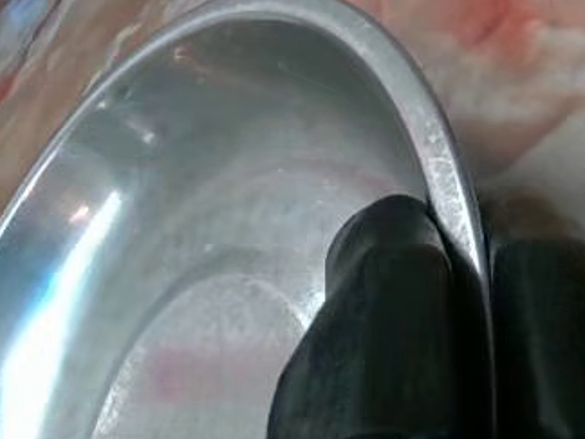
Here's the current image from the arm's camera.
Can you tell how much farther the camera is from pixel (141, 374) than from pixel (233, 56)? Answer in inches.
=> About 1.1in
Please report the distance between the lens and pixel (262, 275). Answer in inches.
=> About 6.5in
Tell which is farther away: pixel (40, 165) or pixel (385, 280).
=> Pixel (40, 165)
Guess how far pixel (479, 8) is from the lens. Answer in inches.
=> About 6.7in
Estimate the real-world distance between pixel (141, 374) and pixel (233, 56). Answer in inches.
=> About 3.3in
